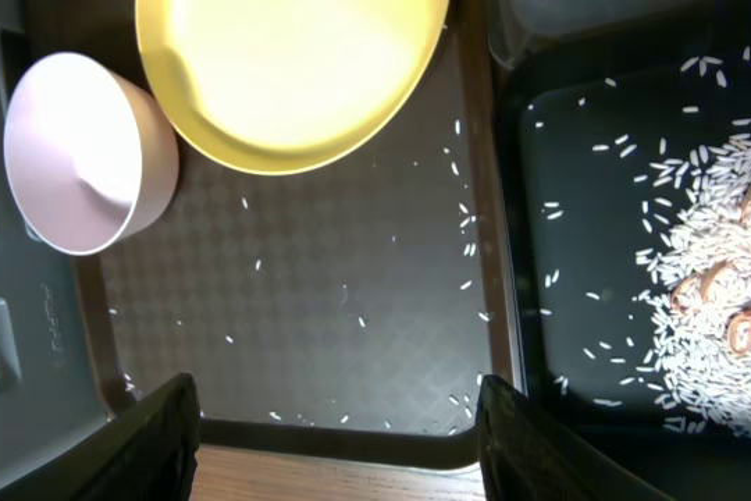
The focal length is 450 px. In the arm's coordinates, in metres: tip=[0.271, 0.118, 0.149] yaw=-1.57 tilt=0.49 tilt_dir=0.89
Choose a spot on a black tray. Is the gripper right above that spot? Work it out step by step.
Black tray: pixel (584, 244)
Going straight down, the gripper lands at: (447, 279)
Error right in the picture ≈ 0.063 m
Error up in the picture ≈ 0.021 m
Picture right, in the arm's axes = (cos(yaw), sin(yaw)) = (cos(-1.57), sin(-1.57)) = (0.001, -1.000)
Picture up, in the arm's axes = (-sin(yaw), cos(yaw)) = (1.000, 0.001)
Move = error right × picture right + error up × picture up = 0.063 × (0.001, -1.000) + 0.021 × (1.000, 0.001) = (0.021, -0.063) m
New position = tip + move = (0.271, 0.118) + (0.021, -0.063) = (0.292, 0.055) m
Length of the move = √(0.021² + (-0.063)²) = 0.066 m
Lined up (within 0.02 m)? 0.066 ≥ 0.02, so no
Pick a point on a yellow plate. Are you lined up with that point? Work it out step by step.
Yellow plate: pixel (283, 75)
Going straight down, the gripper lands at: (447, 279)
Error right in the picture ≈ -0.094 m
Error up in the picture ≈ 0.111 m
Picture right, in the arm's axes = (cos(yaw), sin(yaw)) = (cos(-1.57), sin(-1.57)) = (0.001, -1.000)
Picture up, in the arm's axes = (-sin(yaw), cos(yaw)) = (1.000, 0.001)
Move = error right × picture right + error up × picture up = -0.094 × (0.001, -1.000) + 0.111 × (1.000, 0.001) = (0.111, 0.094) m
New position = tip + move = (0.271, 0.118) + (0.111, 0.094) = (0.382, 0.212) m
Length of the move = √(0.111² + 0.094²) = 0.145 m
Lined up (within 0.02 m)? 0.145 ≥ 0.02, so no
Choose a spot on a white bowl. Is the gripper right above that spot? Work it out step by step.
White bowl: pixel (91, 139)
Going straight down, the gripper lands at: (447, 279)
Error right in the picture ≈ -0.250 m
Error up in the picture ≈ 0.081 m
Picture right, in the arm's axes = (cos(yaw), sin(yaw)) = (cos(-1.57), sin(-1.57)) = (0.001, -1.000)
Picture up, in the arm's axes = (-sin(yaw), cos(yaw)) = (1.000, 0.001)
Move = error right × picture right + error up × picture up = -0.250 × (0.001, -1.000) + 0.081 × (1.000, 0.001) = (0.081, 0.250) m
New position = tip + move = (0.271, 0.118) + (0.081, 0.250) = (0.352, 0.368) m
Length of the move = √(0.081² + 0.250²) = 0.263 m
Lined up (within 0.02 m)? 0.263 ≥ 0.02, so no
